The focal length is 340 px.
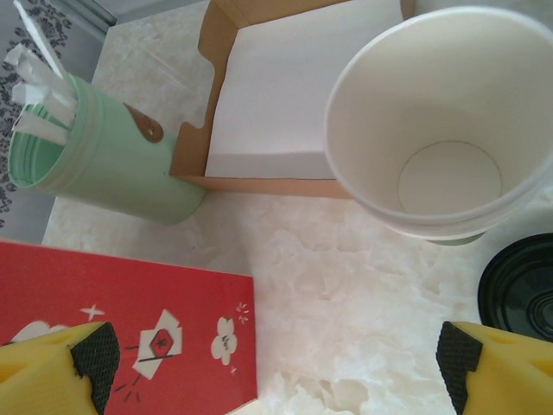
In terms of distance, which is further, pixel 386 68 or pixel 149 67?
pixel 149 67

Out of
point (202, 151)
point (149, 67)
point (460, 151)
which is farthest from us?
point (149, 67)

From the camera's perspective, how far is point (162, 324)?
0.207 metres

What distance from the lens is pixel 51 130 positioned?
244mm

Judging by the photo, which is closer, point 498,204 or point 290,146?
point 498,204

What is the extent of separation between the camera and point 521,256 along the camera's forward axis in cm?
20.9

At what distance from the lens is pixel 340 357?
0.276 metres

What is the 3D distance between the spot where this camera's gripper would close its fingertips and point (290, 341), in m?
0.221

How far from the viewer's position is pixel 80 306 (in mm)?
161

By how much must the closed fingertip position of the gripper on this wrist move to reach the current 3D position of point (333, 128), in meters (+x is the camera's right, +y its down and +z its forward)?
(0.025, -0.072, 0.057)

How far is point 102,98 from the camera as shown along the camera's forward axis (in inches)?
11.43

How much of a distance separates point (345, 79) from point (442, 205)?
11.0 cm

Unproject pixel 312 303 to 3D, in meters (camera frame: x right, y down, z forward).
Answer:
(0.031, 0.081, 0.298)

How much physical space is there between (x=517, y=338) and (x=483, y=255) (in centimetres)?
19.0

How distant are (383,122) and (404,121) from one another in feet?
0.064

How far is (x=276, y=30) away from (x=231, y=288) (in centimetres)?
28.4

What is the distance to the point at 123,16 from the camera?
0.601 metres

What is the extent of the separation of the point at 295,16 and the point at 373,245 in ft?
0.864

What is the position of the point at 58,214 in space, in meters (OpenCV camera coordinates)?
(-0.344, 0.006, 0.531)

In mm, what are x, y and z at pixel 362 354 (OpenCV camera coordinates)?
(68, 113, 268)

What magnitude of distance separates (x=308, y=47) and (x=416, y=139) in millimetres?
196

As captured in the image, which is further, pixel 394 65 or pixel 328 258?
pixel 328 258

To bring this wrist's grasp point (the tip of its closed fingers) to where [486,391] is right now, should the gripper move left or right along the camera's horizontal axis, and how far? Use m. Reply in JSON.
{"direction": "right", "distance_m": 0.045}

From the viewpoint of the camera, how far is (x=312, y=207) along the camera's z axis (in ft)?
1.048

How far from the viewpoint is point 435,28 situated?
13.7 cm

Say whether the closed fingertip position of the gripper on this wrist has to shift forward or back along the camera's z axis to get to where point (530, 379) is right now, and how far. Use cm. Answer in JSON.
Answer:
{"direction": "back", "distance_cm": 3.2}

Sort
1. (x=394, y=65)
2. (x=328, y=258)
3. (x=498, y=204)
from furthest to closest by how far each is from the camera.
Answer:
(x=328, y=258) > (x=394, y=65) > (x=498, y=204)
